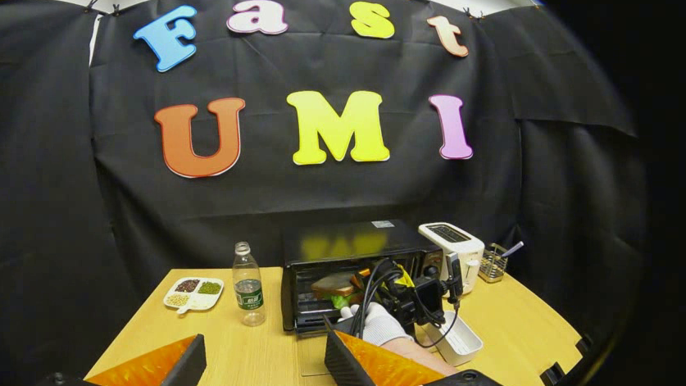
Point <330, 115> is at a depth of 829 mm.
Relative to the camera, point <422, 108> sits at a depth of 921 mm.
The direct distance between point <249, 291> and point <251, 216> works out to 383 mm.
